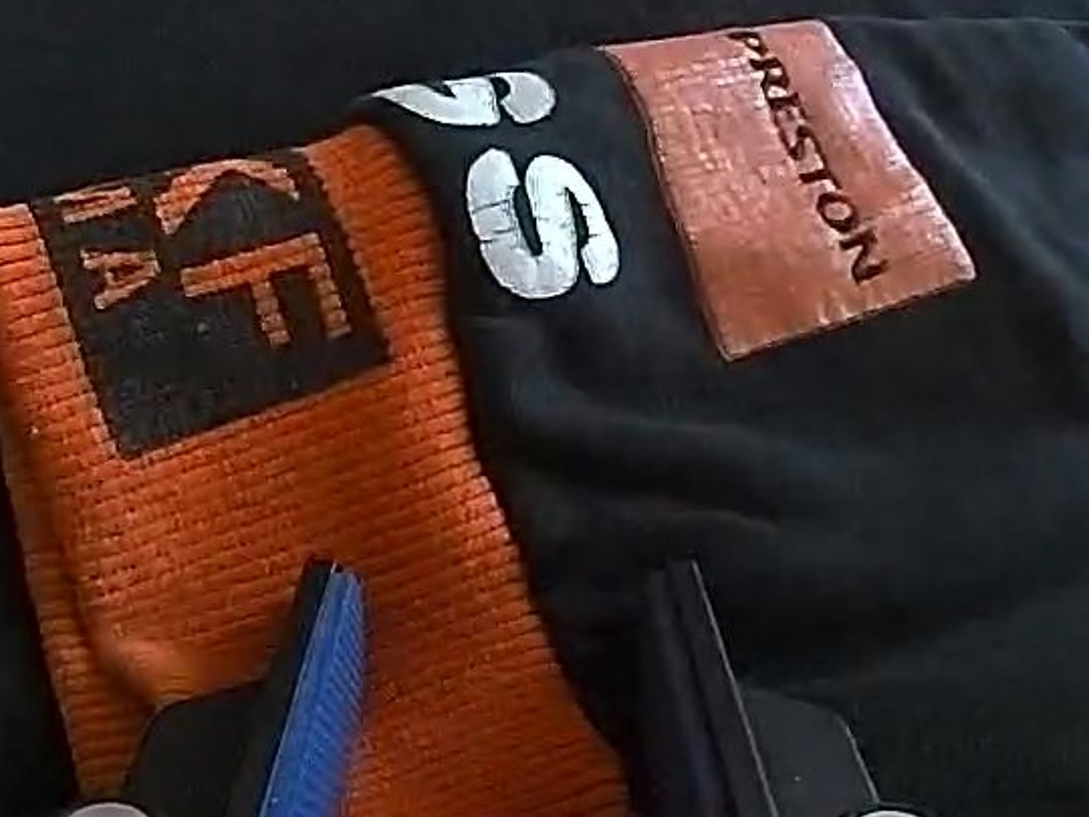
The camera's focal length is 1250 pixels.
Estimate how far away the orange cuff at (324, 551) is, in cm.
11.9
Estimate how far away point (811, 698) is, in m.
0.124
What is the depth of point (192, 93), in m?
0.143
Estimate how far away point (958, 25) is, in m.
0.194
